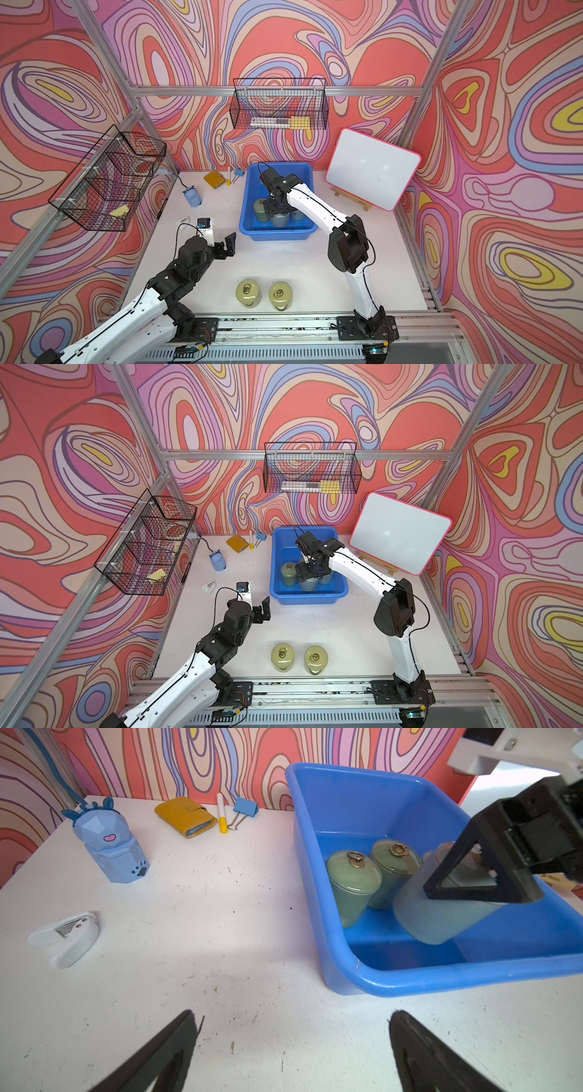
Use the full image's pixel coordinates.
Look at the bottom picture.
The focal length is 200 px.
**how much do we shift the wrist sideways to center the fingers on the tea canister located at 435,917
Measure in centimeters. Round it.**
right by 16 cm

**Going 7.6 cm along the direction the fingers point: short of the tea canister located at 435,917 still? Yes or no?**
yes

